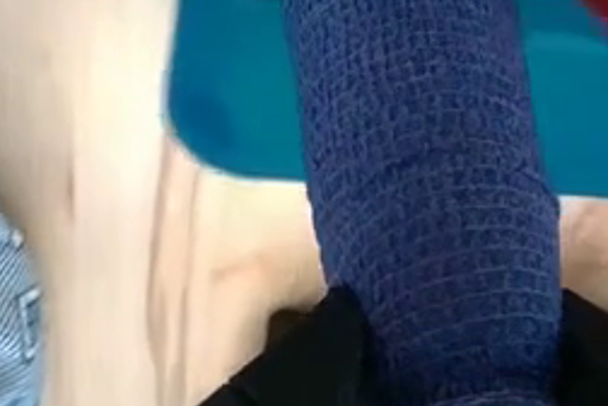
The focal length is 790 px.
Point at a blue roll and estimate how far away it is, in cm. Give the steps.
Pixel: (428, 177)
Edges: (310, 180), (535, 135)
Span in the image = √((535 - 310)² + (180 - 135)²) = 229 px
Physical span ≈ 3.3 cm
Depth = focal length × physical span / span in the image = 790 × 3.3 / 229 = 11.4 cm
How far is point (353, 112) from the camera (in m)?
0.112
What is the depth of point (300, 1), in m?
0.129
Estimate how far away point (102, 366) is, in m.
0.288
